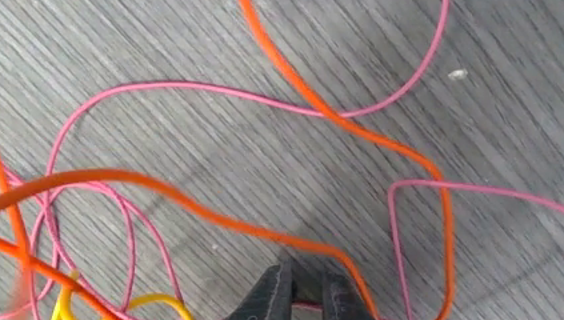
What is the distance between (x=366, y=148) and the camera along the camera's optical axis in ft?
0.451

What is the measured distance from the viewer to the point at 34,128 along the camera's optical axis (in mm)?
146

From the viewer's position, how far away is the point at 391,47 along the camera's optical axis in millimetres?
130

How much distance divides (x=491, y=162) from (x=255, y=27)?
0.207 feet

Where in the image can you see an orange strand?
(275,60)

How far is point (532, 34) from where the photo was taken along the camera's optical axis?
0.412 ft

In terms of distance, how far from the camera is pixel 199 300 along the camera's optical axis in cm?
15.6

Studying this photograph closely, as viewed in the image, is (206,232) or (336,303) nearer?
(336,303)

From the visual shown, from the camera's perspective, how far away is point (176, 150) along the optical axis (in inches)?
5.64

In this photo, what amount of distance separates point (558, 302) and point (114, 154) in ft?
0.393

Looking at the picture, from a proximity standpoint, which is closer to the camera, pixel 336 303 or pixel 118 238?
pixel 336 303

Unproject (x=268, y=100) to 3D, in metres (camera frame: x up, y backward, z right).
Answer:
(0.014, -0.137, -0.003)

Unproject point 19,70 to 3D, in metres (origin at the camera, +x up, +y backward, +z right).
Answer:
(0.021, -0.142, -0.062)

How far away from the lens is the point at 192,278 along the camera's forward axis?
0.504ft

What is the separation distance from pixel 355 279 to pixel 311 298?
0.52 inches

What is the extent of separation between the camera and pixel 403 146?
0.447 feet
